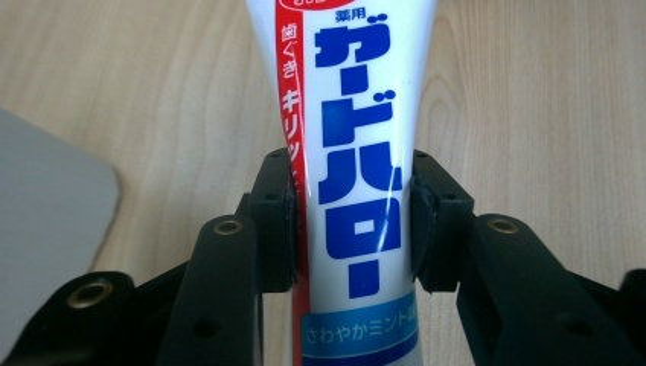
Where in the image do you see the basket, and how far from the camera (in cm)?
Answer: I can't see the basket here.
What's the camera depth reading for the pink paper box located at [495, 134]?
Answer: There isn't a pink paper box in this view.
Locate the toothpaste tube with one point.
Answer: [351, 153]
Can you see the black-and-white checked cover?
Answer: No
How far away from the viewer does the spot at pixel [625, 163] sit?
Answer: Looks like 15.5 cm.
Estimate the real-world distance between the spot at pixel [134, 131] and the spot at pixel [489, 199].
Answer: About 17.9 cm, straight-line.
